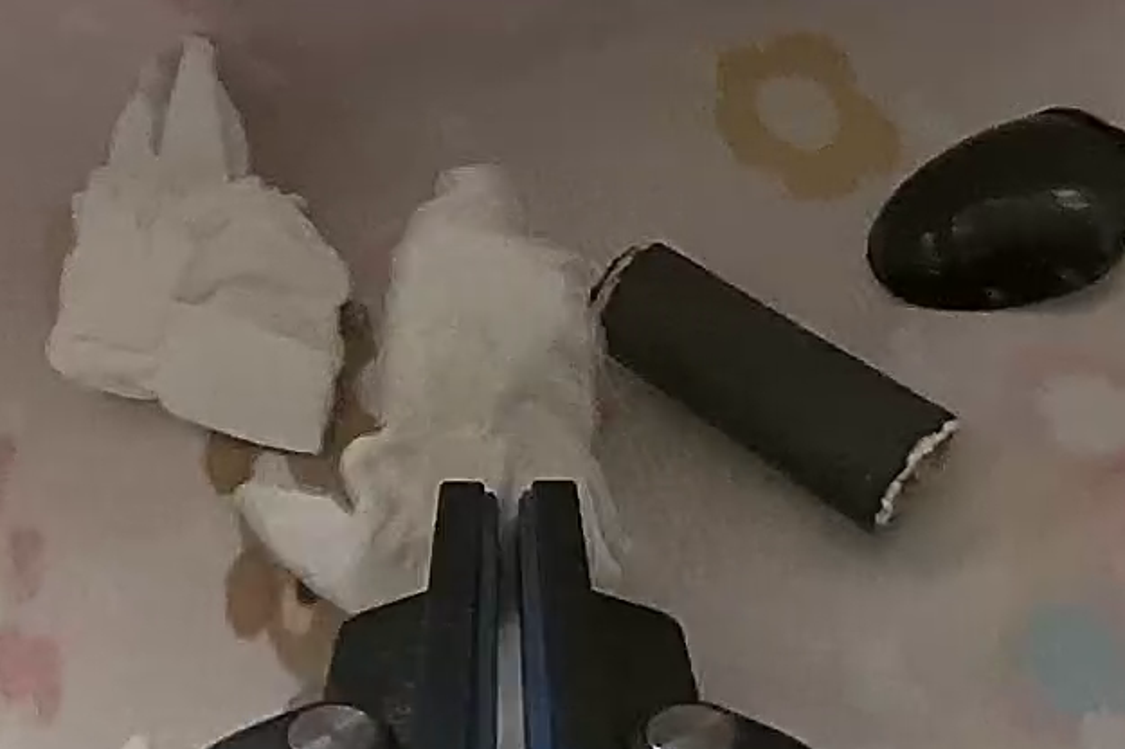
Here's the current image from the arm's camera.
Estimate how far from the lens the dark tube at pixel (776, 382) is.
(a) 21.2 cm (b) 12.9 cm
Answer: (b)
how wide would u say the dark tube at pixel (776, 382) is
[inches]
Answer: 0.7 in
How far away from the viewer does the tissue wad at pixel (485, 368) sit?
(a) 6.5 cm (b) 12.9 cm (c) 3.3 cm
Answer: (b)
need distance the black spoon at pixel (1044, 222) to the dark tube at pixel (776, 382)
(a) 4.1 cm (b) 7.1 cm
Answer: (a)
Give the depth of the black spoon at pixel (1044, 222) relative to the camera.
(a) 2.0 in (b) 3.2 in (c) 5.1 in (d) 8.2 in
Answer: (c)
